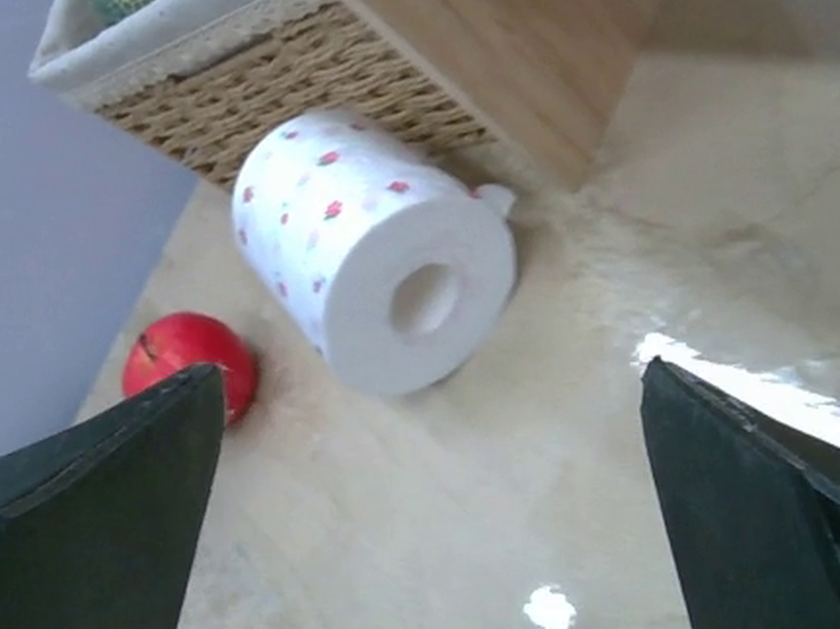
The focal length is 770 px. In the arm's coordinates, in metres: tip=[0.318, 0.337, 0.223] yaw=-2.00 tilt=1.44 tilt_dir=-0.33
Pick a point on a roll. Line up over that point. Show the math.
Roll: pixel (388, 258)
Going straight down, the gripper lands at: (758, 550)
Offset right in the picture: about -0.107 m
Offset up in the picture: about 0.123 m
Picture right, in the arm's axes = (cos(yaw), sin(yaw)) = (cos(-2.00), sin(-2.00)) = (-0.416, -0.909)
Picture up, in the arm's axes = (-sin(yaw), cos(yaw)) = (0.909, -0.416)
Move = offset right * picture right + offset up * picture up = -0.107 * (-0.416, -0.909) + 0.123 * (0.909, -0.416) = (0.156, 0.046) m
Goal = tip + move = (0.318, 0.337) + (0.156, 0.046) = (0.474, 0.383) m
Distance to move = sqrt(0.156^2 + 0.046^2) = 0.163 m
Already lined up (within 0.02 m)? 0.163 >= 0.02, so no
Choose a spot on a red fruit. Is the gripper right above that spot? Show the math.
Red fruit: pixel (184, 339)
Going straight down, the gripper lands at: (758, 550)
Offset right in the picture: about -0.291 m
Offset up in the picture: about 0.147 m
Picture right, in the arm's axes = (cos(yaw), sin(yaw)) = (cos(-2.00), sin(-2.00)) = (-0.416, -0.909)
Picture up, in the arm's axes = (-sin(yaw), cos(yaw)) = (0.909, -0.416)
Move = offset right * picture right + offset up * picture up = -0.291 * (-0.416, -0.909) + 0.147 * (0.909, -0.416) = (0.255, 0.203) m
Goal = tip + move = (0.318, 0.337) + (0.255, 0.203) = (0.573, 0.540) m
Distance to move = sqrt(0.255^2 + 0.203^2) = 0.326 m
Lined up (within 0.02 m)? 0.326 >= 0.02, so no
